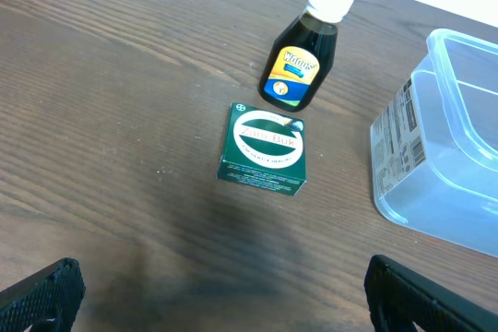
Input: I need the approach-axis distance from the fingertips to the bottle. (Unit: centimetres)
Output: 19.1 cm.
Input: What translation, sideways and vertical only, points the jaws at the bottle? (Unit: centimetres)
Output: 7.0 cm to the right; 4.0 cm up.
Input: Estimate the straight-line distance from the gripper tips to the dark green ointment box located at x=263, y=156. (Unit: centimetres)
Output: 13.9 cm.
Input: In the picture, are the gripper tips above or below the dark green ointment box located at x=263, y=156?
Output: Below.
